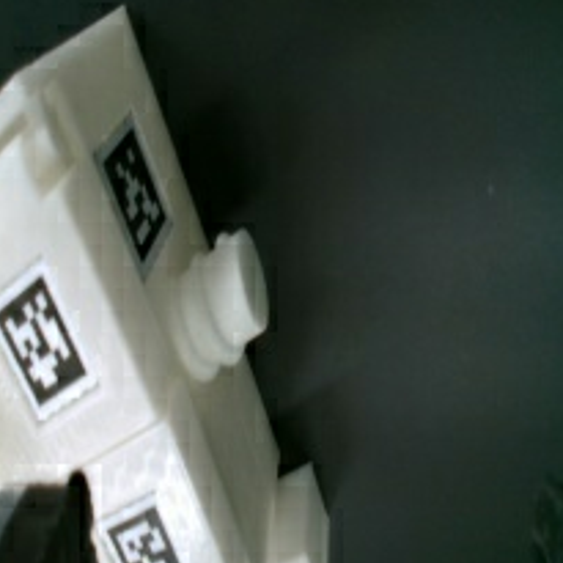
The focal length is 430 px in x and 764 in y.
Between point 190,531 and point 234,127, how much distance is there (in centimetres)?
8.0

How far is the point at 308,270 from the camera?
17.1 cm

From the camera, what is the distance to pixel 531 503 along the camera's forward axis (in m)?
0.19

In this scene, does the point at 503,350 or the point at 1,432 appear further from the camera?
the point at 503,350

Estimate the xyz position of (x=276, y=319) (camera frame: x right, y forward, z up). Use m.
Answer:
(-0.002, 0.179, -0.009)

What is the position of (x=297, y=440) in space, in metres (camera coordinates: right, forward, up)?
(0.007, 0.195, -0.040)

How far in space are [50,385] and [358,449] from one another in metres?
0.12

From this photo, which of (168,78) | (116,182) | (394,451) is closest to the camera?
(116,182)

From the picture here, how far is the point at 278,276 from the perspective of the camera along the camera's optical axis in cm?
17.4

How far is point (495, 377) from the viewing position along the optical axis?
0.569ft

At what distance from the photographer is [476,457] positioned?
18.5cm

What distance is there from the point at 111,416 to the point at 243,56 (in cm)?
8.0

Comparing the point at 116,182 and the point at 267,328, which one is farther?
the point at 267,328

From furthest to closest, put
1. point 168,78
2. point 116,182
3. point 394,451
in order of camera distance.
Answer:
point 394,451 > point 168,78 > point 116,182

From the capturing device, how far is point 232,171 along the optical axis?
164mm

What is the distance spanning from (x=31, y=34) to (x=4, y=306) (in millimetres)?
68

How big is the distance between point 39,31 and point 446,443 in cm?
18.4

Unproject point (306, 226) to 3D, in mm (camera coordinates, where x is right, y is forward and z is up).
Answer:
(10, 166, 12)

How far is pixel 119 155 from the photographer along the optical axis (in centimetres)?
13.3

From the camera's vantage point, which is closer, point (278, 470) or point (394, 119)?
point (394, 119)

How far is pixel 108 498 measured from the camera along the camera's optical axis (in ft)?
0.45

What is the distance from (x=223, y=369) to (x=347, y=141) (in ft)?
0.22

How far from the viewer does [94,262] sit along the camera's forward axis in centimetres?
11.6
